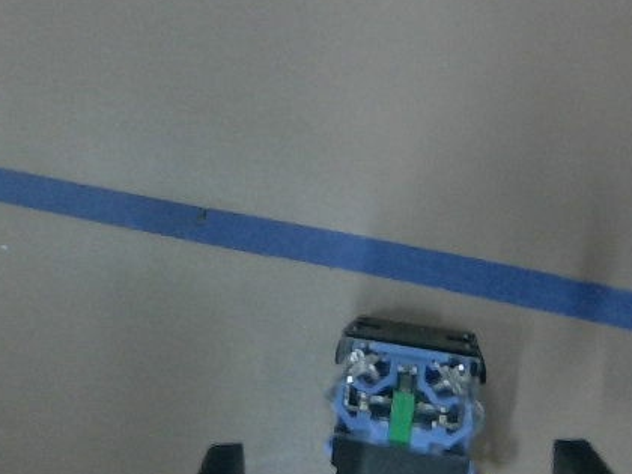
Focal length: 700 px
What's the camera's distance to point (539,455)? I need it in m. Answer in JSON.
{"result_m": 0.183}
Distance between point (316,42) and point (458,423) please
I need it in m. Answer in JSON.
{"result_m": 0.103}
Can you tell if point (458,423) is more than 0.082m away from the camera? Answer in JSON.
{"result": true}
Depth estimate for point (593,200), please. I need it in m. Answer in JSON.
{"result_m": 0.175}
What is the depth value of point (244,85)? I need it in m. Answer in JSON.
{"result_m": 0.190}
